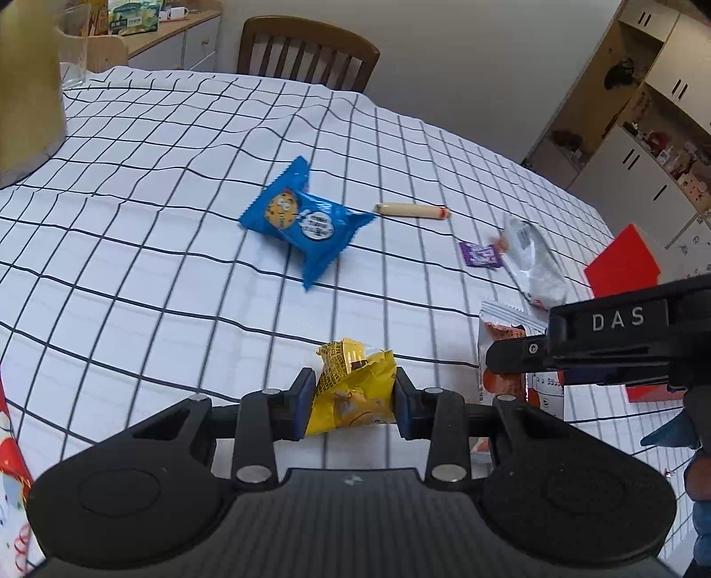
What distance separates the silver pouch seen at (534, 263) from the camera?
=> around 12.7 inches
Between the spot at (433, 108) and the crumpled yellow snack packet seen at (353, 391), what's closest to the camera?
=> the crumpled yellow snack packet seen at (353, 391)
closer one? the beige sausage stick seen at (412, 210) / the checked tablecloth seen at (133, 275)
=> the checked tablecloth
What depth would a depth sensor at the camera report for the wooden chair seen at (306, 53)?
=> around 34.7 inches
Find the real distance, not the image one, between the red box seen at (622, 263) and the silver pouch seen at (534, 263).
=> around 6.4 inches
